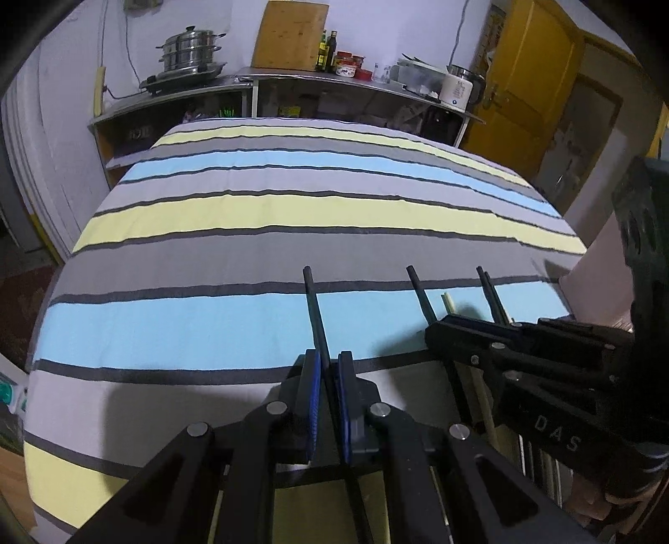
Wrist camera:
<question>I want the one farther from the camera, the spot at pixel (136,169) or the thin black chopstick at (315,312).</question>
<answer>The spot at pixel (136,169), I'd say.</answer>
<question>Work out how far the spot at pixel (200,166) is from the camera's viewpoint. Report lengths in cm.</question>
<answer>Roughly 22.3 cm.</answer>
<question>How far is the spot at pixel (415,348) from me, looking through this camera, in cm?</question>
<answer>Approximately 14.1 cm.</answer>
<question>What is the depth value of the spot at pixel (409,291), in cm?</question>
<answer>16.5 cm, roughly.</answer>
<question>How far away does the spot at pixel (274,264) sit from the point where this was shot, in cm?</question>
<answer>Close to 16.0 cm.</answer>
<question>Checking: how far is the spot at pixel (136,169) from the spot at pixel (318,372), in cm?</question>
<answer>That's roughly 30.6 cm.</answer>
